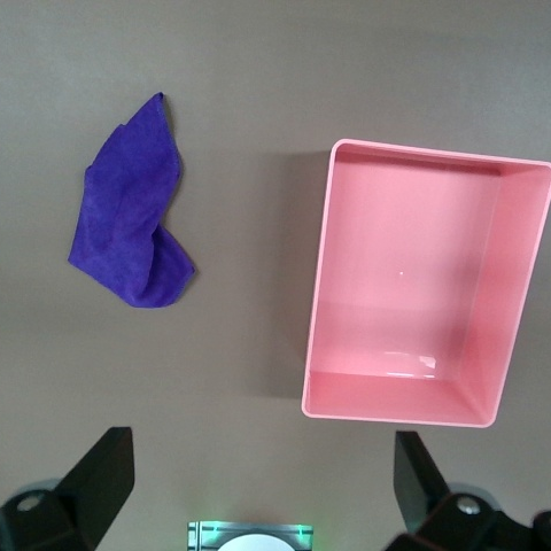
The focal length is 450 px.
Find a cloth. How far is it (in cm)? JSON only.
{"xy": [132, 224], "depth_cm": 54.3}
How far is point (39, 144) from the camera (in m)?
0.530
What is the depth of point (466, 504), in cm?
10.4
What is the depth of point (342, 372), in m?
0.627
